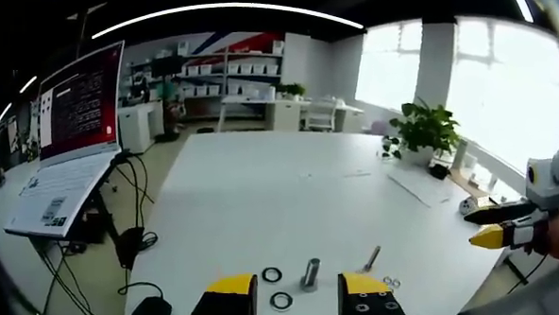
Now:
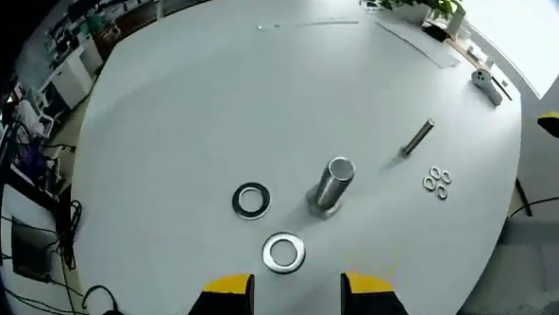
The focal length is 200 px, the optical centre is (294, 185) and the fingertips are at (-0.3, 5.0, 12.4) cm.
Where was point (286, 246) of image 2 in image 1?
[284, 299]
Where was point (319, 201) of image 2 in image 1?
[306, 281]
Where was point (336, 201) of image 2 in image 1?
[313, 282]
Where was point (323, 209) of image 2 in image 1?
[307, 286]
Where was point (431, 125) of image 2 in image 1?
[378, 249]
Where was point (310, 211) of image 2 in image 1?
[301, 287]
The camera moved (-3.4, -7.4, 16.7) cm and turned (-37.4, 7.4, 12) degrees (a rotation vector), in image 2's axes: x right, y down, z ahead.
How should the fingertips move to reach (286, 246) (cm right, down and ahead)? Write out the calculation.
Match in image 1: (284, 299)
Lens distortion: too large to triangulate
Depth by eye ≈ 16.7 cm
Right of the camera ≈ -0.7 cm
Down from the camera ≈ 5.3 cm
From the fingertips = (right, down, depth) − fingertips = (-0.7, 5.3, 16.7) − (-0.3, 5.0, 12.4) = (-0.4, 0.3, 4.3) cm
Between the fingers? no
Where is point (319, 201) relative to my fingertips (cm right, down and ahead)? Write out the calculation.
Match in image 1: (306, 281)
Lens distortion: too large to triangulate
Depth by eye ≈ 16.1 cm
Right of the camera = (x − centre x) × depth / focal length = (319 − 294) × 16.1 / 200 = 2.0 cm
Down from the camera = (y − centre y) × depth / focal length = (201 − 185) × 16.1 / 200 = 1.3 cm
From the fingertips = (right, down, depth) − fingertips = (2.0, 1.3, 16.1) − (-0.3, 5.0, 12.4) = (2.3, -3.7, 3.7) cm
Between the fingers? no
